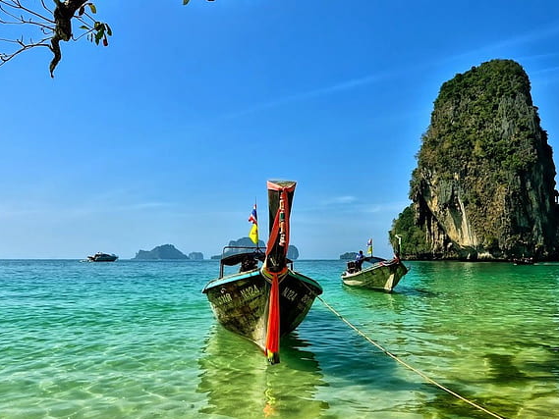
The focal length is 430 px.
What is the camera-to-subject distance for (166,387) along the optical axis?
7100 millimetres

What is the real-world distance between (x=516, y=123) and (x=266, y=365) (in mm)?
85247

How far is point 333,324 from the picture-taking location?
13.8 meters

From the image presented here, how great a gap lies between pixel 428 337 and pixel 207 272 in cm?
5367

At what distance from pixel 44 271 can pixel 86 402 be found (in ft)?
208

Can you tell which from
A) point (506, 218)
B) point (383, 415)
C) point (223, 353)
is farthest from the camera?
point (506, 218)

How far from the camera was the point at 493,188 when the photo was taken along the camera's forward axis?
76070mm

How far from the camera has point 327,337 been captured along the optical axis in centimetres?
1162

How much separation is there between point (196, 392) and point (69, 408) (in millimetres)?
1848

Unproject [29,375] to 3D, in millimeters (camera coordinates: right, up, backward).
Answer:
(-4615, -3072, -7820)

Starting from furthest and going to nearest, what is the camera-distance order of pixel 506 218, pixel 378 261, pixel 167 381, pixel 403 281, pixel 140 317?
pixel 506 218 > pixel 403 281 > pixel 378 261 > pixel 140 317 > pixel 167 381

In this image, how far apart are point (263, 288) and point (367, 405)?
3.19 m

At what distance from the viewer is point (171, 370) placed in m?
8.17

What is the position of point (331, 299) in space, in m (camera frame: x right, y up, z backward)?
(2.62, -4.58, -21.60)

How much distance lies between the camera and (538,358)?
885 centimetres

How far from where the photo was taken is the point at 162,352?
9653mm

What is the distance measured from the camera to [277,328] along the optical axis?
8.11 meters

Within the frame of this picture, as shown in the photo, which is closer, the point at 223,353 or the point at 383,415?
the point at 383,415

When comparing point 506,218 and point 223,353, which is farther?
point 506,218

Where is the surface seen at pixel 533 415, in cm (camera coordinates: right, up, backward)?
(338, -275, -574)

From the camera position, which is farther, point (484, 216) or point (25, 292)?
point (484, 216)

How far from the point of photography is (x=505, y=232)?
2875 inches

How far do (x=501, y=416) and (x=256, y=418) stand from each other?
325 cm
